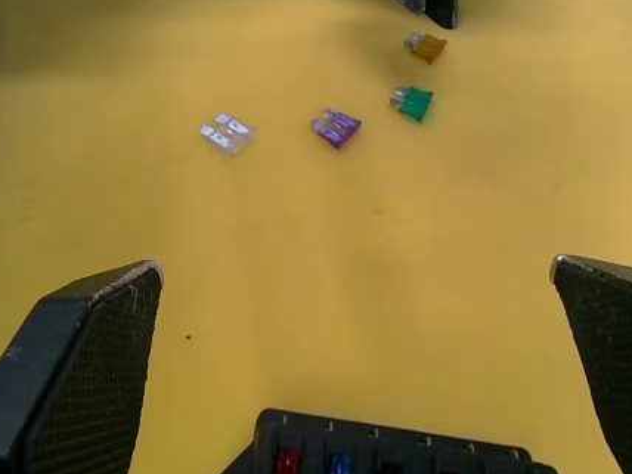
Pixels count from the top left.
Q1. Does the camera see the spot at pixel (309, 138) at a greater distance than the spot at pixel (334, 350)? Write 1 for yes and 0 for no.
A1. 1

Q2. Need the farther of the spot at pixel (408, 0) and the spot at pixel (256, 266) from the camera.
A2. spot at pixel (408, 0)

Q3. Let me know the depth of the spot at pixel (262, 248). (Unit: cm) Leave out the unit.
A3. 22.6

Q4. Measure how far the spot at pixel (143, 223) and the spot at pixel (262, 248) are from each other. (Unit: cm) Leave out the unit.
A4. 4.9

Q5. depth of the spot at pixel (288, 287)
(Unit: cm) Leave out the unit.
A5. 21.8

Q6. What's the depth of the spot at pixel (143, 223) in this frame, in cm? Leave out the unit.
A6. 22.9

